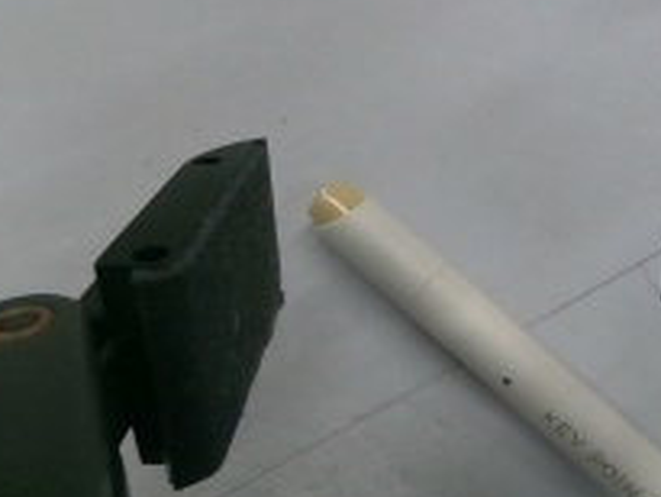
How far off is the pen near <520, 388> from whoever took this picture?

129 mm

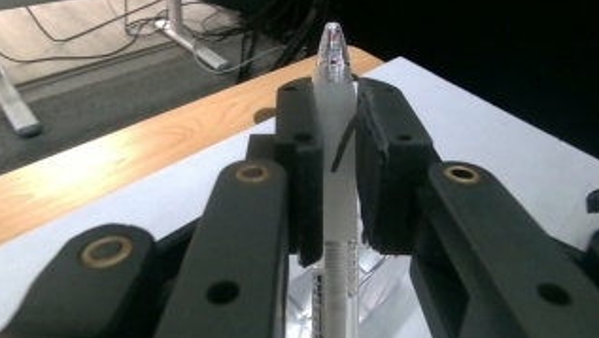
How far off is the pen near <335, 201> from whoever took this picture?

103 mm

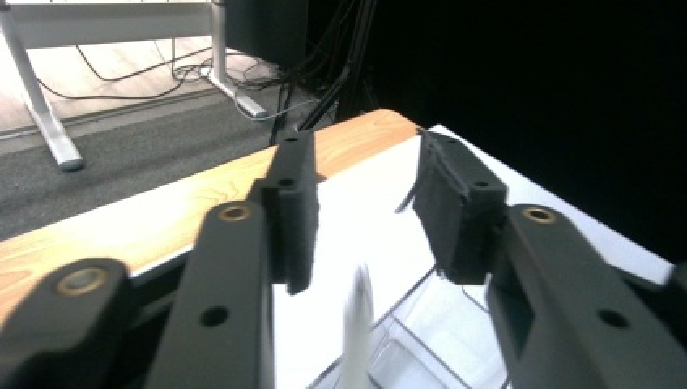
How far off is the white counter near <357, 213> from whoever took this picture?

364 mm

